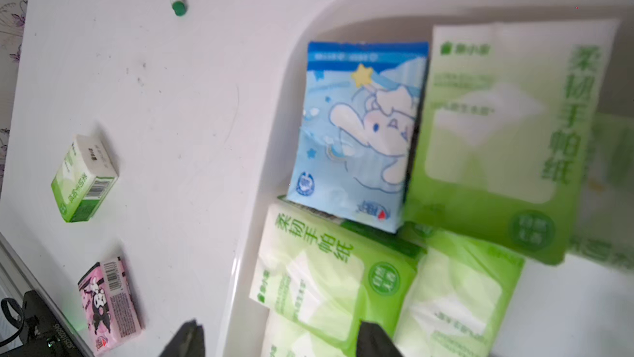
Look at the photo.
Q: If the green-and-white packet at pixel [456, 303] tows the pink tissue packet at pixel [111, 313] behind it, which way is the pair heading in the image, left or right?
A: right
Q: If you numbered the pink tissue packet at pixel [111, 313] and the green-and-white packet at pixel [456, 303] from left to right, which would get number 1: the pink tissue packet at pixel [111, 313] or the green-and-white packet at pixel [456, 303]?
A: the pink tissue packet
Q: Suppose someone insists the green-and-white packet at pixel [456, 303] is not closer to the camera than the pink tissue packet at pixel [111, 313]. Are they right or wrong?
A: wrong
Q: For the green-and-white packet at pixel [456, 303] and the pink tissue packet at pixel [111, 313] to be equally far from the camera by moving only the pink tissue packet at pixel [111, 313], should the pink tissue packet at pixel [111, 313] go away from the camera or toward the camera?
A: toward the camera
